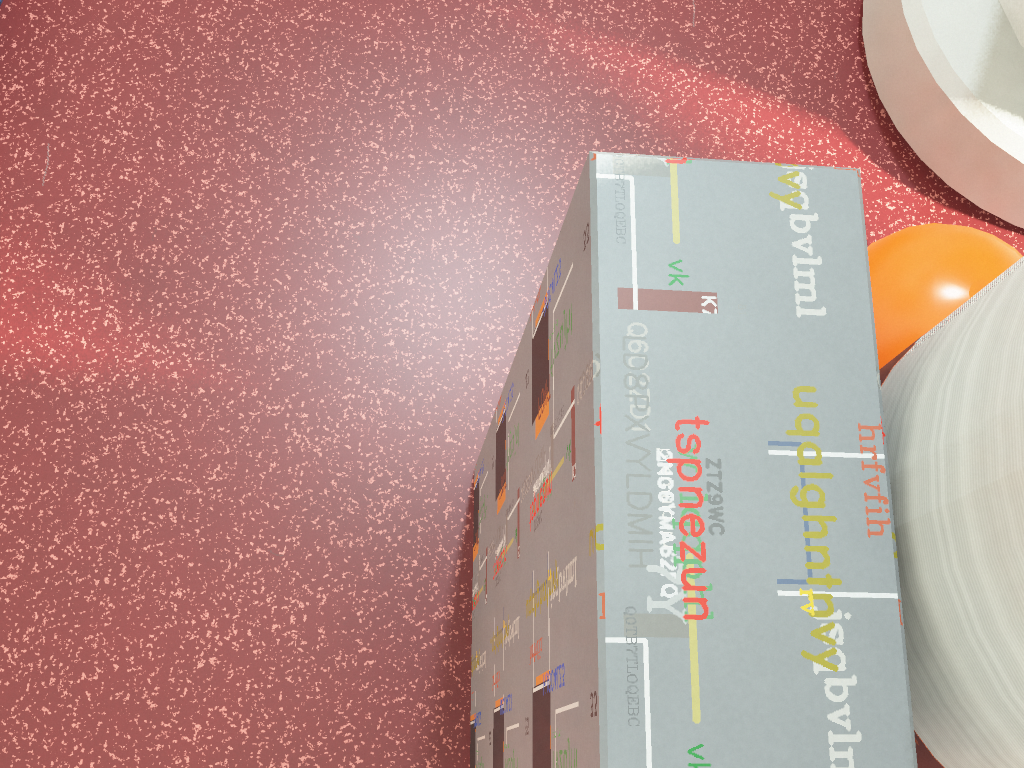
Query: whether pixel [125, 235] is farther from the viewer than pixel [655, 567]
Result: yes
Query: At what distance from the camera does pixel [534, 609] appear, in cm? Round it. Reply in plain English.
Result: I'd estimate 20 cm.
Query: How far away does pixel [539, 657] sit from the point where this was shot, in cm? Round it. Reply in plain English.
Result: Somewhere near 19 cm.
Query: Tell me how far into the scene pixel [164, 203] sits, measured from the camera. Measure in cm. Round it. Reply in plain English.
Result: Its depth is about 34 cm.
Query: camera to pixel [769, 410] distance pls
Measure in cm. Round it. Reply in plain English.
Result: Roughly 15 cm from the viewpoint.
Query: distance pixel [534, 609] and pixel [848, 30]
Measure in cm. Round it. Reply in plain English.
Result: Approximately 27 cm.
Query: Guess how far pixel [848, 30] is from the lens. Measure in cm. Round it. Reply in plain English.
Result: Pixel [848, 30] sits about 39 cm away.
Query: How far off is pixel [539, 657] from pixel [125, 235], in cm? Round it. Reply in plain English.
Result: Around 21 cm.
